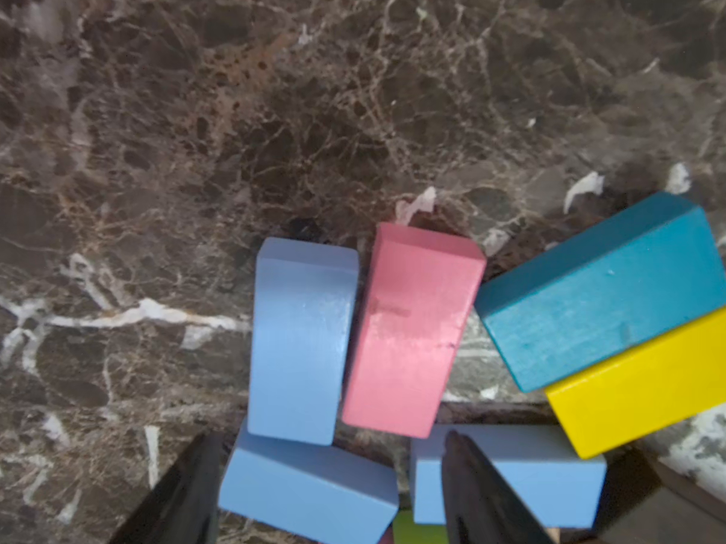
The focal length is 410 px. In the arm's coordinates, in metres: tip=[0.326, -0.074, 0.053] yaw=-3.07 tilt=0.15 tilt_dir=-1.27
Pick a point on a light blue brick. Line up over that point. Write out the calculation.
Light blue brick: pixel (309, 493)
Where the gripper would land: (336, 370)
Offset right in the picture ≈ -0.010 m
Offset up in the picture ≈ -0.048 m
Picture right, in the arm's axes = (cos(yaw), sin(yaw)) = (cos(-3.07), sin(-3.07)) = (-0.997, -0.072)
Picture up, in the arm's axes = (-sin(yaw), cos(yaw)) = (0.072, -0.997)
Move = offset right × picture right + offset up × picture up = -0.010 × (-0.997, -0.072) + (-0.048) × (0.072, -0.997) = (0.007, 0.049) m
Goal = tip + move = (0.326, -0.074) + (0.007, 0.049) = (0.333, -0.025) m
Length of the move = √(0.007² + 0.049²) = 0.049 m
Lined up before moving (within 0.02 m)? 0.049 ≥ 0.02, so no
